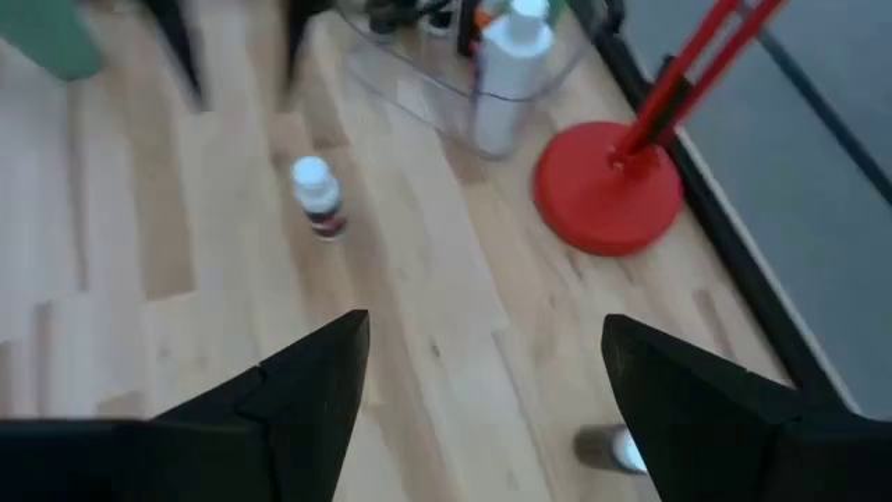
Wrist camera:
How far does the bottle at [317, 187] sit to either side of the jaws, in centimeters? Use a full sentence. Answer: To be in line with the bottle at [317, 187], the fingertips should slide 11.2 centimeters to the left.
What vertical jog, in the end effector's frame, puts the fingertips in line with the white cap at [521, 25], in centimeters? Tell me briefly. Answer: Shift 9.7 centimeters up.
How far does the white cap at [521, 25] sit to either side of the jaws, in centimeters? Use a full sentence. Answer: To be in line with the white cap at [521, 25], the fingertips should slide 4.5 centimeters to the right.
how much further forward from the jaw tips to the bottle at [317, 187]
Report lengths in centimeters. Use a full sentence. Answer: The bottle at [317, 187] lies ahead of the gripper tips, along the gripper axis, by 24.8 centimeters.
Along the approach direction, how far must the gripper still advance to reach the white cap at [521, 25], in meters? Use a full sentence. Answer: The forward offset of the white cap at [521, 25] from the gripper's fingertips along the gripper's pointing direction is 0.284 meters.
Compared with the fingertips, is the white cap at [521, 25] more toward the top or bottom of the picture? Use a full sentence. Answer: The white cap at [521, 25] is closer to the top edge than the fingertips.
